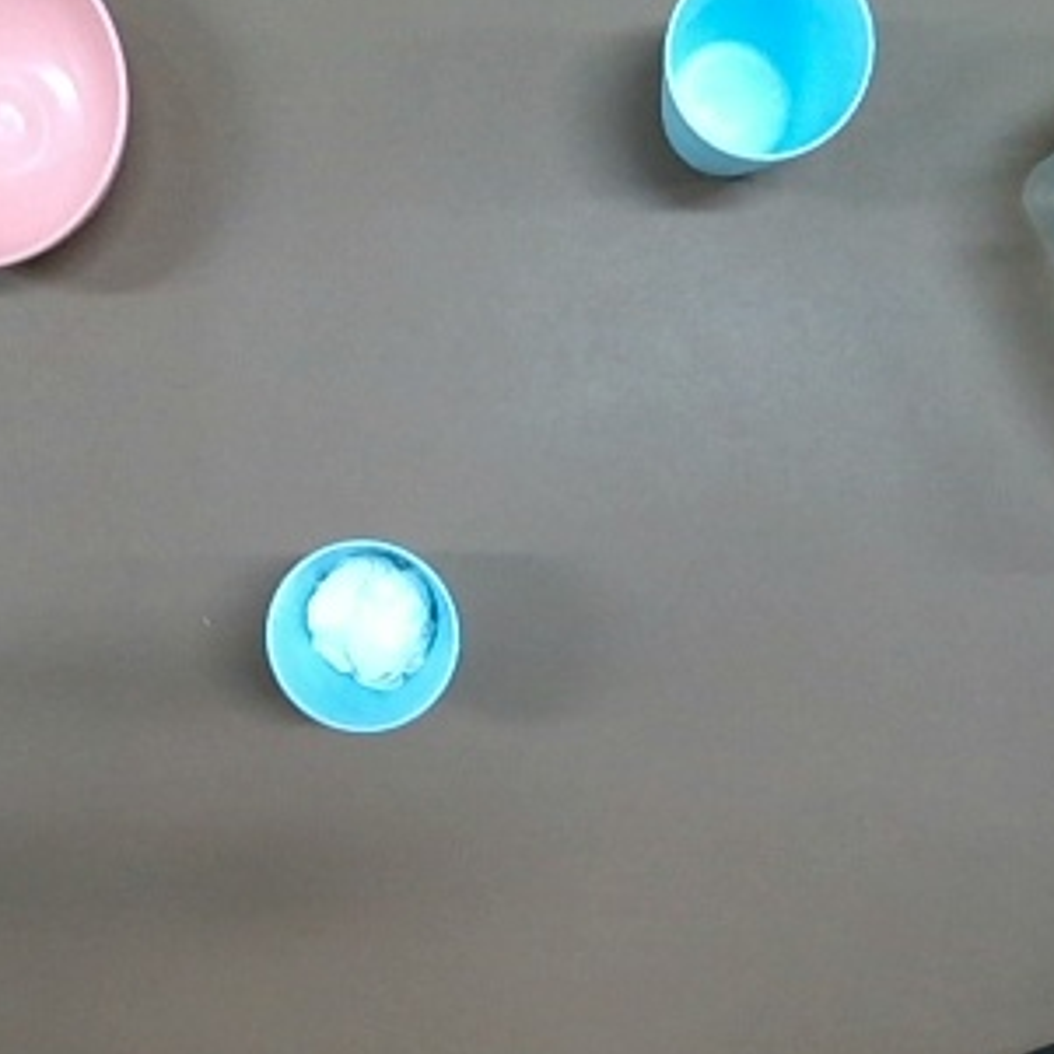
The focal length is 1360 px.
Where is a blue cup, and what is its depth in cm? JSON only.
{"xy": [765, 54], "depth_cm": 55.8}
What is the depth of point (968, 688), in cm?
61.2
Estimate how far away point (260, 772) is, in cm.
63.1
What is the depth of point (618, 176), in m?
0.579
